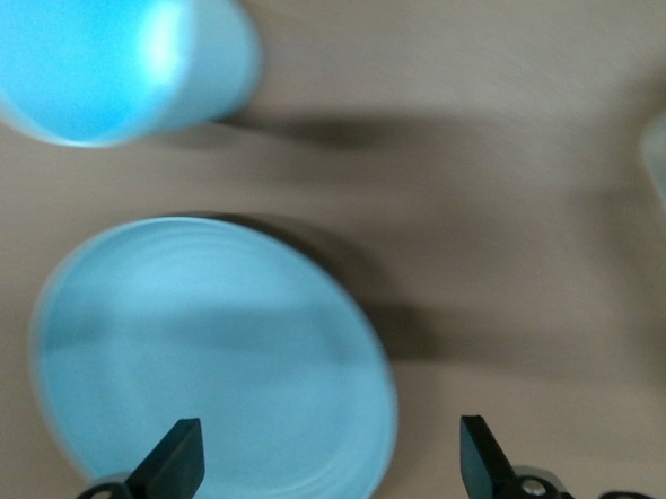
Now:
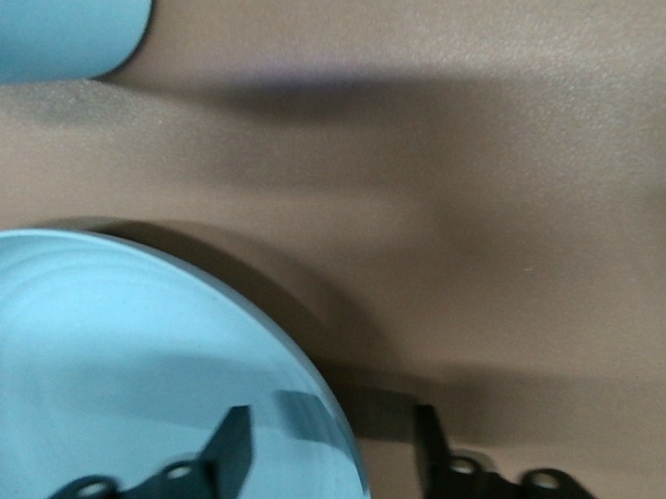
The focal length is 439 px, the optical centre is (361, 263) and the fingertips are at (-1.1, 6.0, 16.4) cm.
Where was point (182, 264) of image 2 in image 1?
[268, 237]
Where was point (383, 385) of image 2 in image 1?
[401, 321]
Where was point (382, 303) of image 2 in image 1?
[398, 265]
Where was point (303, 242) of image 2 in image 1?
[346, 226]
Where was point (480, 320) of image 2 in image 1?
[464, 277]
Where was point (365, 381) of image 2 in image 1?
[391, 318]
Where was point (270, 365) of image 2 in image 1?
[323, 307]
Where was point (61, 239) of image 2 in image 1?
[188, 225]
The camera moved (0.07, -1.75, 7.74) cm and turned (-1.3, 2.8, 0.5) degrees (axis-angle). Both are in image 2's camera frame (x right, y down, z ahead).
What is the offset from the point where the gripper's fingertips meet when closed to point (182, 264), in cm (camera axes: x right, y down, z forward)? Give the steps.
Same point in image 1: (268, 237)
Lens distortion: small
Corrected for the turn = (268, 237) rotated by (1.3, -2.8, -0.5) degrees = (245, 228)
Disparity in x = 245 - 182 = 63 px
Pixels from centre = 245 - 361 = -116 px
Depth = (focal length * move right - pixels from centre * move ahead) / disparity = (439 * 0.07 - (-116) * 7.74) / 63 = (30.73 - (-897.84)) / 63 = 928.57 / 63 = 14.7 cm
Right of the camera = (x - centre x) * depth / focal length = (182 - 361) * 14.7 / 439 = -6.0 cm
Down from the camera = (y - centre y) * depth / focal length = (264 - 263) * 14.7 / 439 = 0.0 cm
Offset = (right, down, depth) - fingertips = (-6.0, 0.0, 14.7) - (-1.1, 6.0, 16.4) = (-4.9, -6.0, -1.7) cm
Is that point where the fingertips would close? no
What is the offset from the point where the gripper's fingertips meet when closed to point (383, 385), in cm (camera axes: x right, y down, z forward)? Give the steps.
Same point in image 1: (401, 321)
Lens distortion: small
Corrected for the turn = (401, 321) rotated by (1.3, -2.8, -0.5) degrees = (380, 310)
Disparity in y = 310 - 385 = -75 px
Pixels from centre = 310 - 263 = 47 px
Depth = (focal length * move down - pixels from centre * move ahead) / disparity = (439 * (-1.75) - 47 * 7.74) / (-75) = (-768.25 - 363.78) / (-75) = -1132.03 / (-75) = 15.1 cm
Right of the camera = (x - centre x) * depth / focal length = (383 - 361) * 15.1 / 439 = 0.8 cm
Down from the camera = (y - centre y) * depth / focal length = (385 - 263) * 15.1 / 439 = 4.2 cm
Offset = (right, down, depth) - fingertips = (0.8, 4.2, 15.1) - (-1.1, 6.0, 16.4) = (1.9, -1.8, -1.3) cm
Is that point where the fingertips would close? no
